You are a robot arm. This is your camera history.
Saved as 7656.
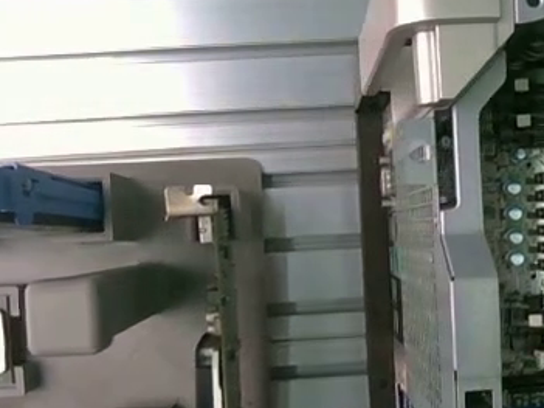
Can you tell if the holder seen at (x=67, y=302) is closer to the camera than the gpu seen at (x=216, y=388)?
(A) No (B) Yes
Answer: (B)
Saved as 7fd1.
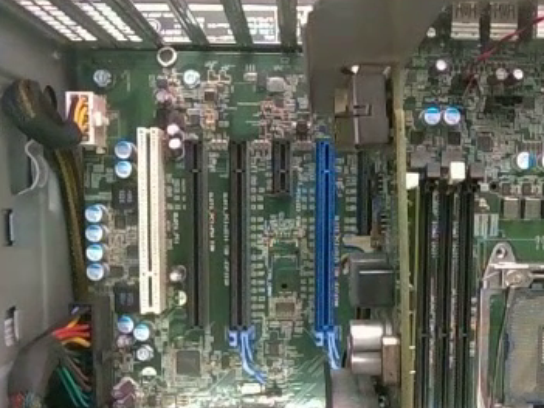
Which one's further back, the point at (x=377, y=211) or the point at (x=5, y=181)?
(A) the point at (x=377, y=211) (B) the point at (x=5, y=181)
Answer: (A)
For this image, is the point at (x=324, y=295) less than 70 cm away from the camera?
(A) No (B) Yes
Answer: (B)
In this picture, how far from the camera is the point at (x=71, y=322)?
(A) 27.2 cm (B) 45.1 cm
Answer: (A)
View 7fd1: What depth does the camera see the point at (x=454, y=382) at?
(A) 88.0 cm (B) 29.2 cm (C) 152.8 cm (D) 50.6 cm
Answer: (B)
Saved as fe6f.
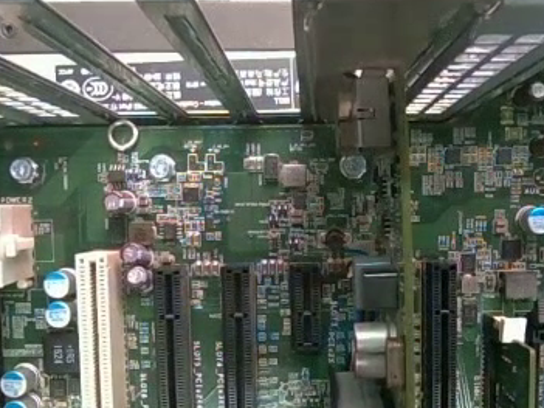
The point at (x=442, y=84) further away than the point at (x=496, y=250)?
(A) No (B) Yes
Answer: (A)
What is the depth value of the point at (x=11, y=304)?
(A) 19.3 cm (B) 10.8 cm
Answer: (A)
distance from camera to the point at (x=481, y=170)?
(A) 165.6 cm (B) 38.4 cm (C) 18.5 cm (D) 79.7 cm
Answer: (C)
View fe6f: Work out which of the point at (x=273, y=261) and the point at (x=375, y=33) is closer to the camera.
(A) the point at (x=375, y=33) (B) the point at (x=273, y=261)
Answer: (A)
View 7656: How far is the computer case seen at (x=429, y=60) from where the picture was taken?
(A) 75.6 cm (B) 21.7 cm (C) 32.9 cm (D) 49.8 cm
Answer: (B)
